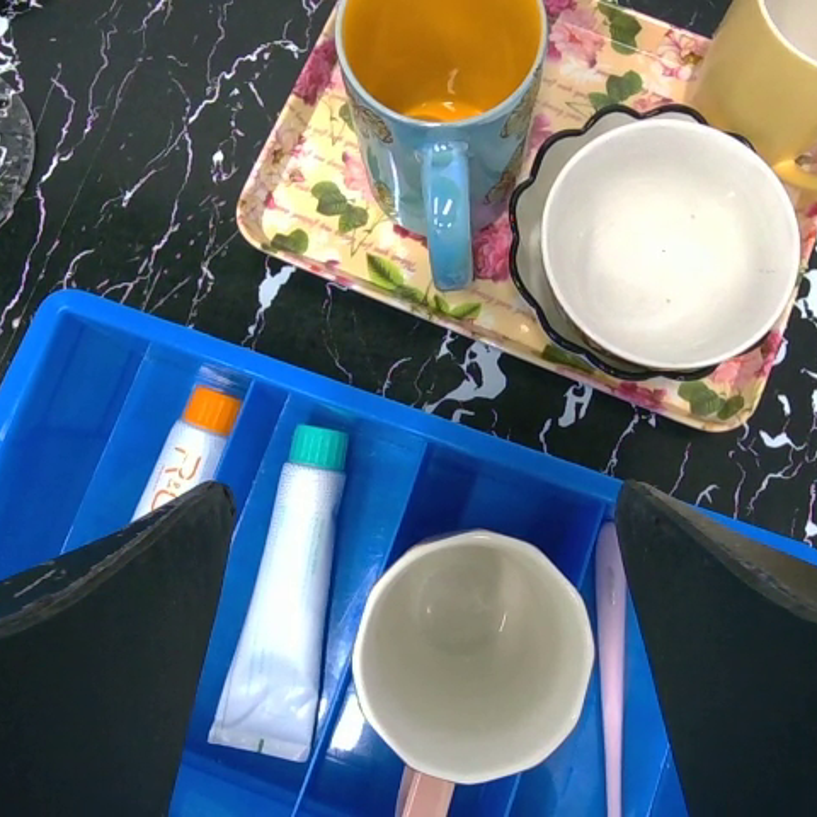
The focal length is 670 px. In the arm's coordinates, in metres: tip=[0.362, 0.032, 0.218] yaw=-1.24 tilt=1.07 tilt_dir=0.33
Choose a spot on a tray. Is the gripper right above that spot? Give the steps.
Tray: at (610, 55)
Going straight down, the gripper lands at: (430, 531)
Error right in the image ~ 0.105 m
Error up in the image ~ 0.273 m
Image right, in the arm's axes = (cos(yaw), sin(yaw)) = (cos(-1.24), sin(-1.24)) = (0.325, -0.946)
Image up, in the arm's axes = (-sin(yaw), cos(yaw)) = (0.946, 0.325)
Move = error right * image right + error up * image up = 0.105 * (0.325, -0.946) + 0.273 * (0.946, 0.325) = (0.292, -0.011) m
New position = tip + move = (0.362, 0.032) + (0.292, -0.011) = (0.654, 0.021) m
Length of the move = sqrt(0.292**2 + (-0.011)**2) = 0.292 m
Lined up (within 0.02 m)? 0.292 >= 0.02, so no
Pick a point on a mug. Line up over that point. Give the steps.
Mug: at (795, 68)
Going straight down, the gripper lands at: (430, 531)
Error right in the image ~ 0.156 m
Error up in the image ~ 0.191 m
Image right, in the arm's axes = (cos(yaw), sin(yaw)) = (cos(-1.24), sin(-1.24)) = (0.325, -0.946)
Image up, in the arm's axes = (-sin(yaw), cos(yaw)) = (0.946, 0.325)
Move = error right * image right + error up * image up = 0.156 * (0.325, -0.946) + 0.191 * (0.946, 0.325) = (0.231, -0.086) m
New position = tip + move = (0.362, 0.032) + (0.231, -0.086) = (0.593, -0.054) m
Length of the move = sqrt(0.231**2 + (-0.086)**2) = 0.246 m
Already lined up (within 0.02 m)? 0.246 >= 0.02, so no
